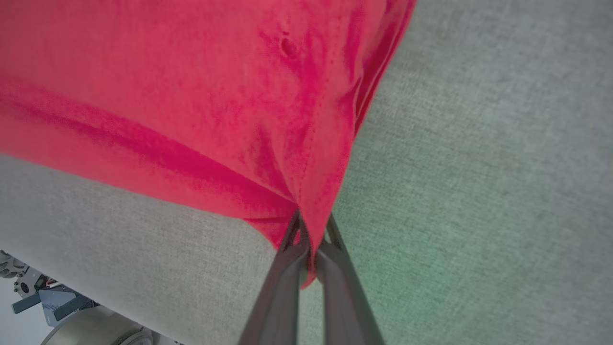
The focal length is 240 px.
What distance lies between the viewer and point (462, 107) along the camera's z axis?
0.298 feet

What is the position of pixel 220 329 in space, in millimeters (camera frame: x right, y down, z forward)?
(-53, 99, 147)

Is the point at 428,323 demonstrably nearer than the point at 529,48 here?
No

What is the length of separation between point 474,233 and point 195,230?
0.454 ft

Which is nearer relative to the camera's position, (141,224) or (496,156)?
(496,156)

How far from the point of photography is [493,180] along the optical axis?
96 mm

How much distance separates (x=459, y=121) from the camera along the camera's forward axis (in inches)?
3.65

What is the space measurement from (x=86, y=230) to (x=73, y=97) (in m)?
0.084

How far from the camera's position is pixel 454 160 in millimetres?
98

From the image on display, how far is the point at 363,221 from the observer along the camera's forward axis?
11.2 centimetres

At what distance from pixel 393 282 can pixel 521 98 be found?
9.6 centimetres

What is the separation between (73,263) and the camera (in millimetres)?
157

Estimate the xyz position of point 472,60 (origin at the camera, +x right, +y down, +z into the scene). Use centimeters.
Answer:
(6.2, -4.2, 8.6)

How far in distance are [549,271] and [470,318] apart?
42 mm

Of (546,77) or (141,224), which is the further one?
(141,224)

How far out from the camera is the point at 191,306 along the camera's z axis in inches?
5.75

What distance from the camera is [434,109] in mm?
93

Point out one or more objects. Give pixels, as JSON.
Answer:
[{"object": "red cloth", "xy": [216, 96]}]
